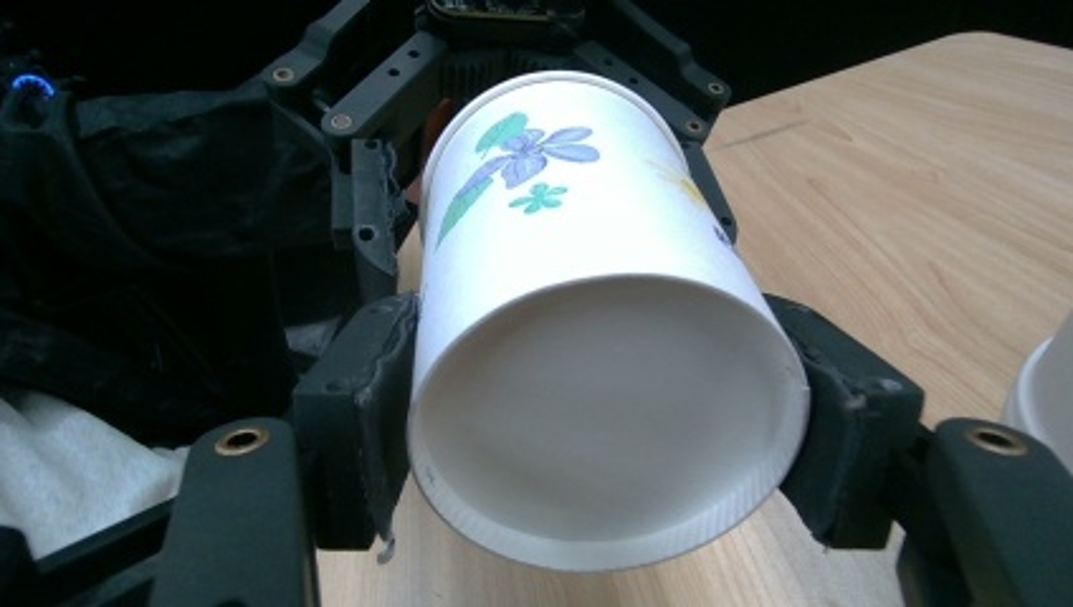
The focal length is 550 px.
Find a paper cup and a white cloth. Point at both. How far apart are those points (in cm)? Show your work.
Paper cup: pixel (608, 413), depth ≈ 7.2 cm
White cloth: pixel (84, 476), depth ≈ 26.9 cm
Difference across the image ≈ 24.3 cm
Depth difference = 26.9 - 7.2 = 19.7 cm
Distance = √(difference across the image² + depth difference²) = √(24.3² + 19.7²) = 31.3 cm
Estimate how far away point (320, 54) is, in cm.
14.5
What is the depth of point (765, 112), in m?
0.494
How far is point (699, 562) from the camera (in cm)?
21.3
